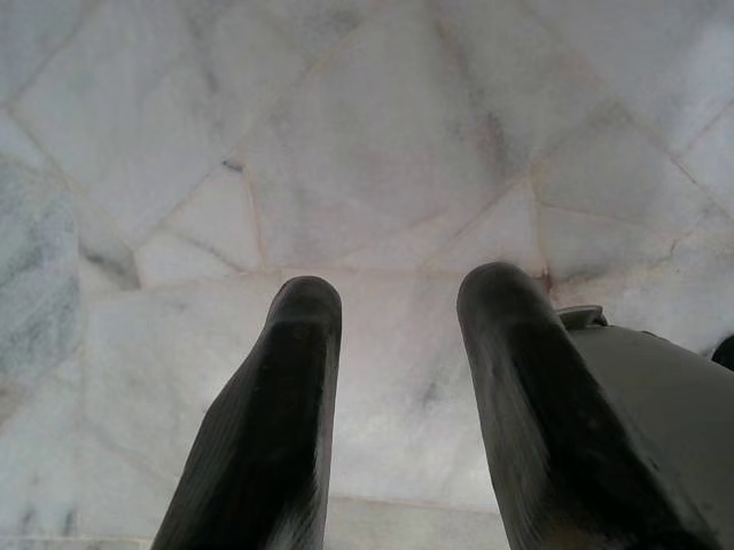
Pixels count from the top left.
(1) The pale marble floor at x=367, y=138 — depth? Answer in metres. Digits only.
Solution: 0.64
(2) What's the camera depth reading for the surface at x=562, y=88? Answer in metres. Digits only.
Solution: 0.61
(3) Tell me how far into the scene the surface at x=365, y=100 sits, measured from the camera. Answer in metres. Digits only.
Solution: 0.64
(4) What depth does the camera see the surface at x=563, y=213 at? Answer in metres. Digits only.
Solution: 0.61
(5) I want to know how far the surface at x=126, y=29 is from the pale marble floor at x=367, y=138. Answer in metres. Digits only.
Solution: 0.40
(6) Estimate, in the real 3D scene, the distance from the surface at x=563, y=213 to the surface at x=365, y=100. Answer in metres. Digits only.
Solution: 0.31
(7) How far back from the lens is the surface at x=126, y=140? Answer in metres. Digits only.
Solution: 0.68
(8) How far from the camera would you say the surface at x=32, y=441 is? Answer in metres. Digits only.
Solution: 0.72
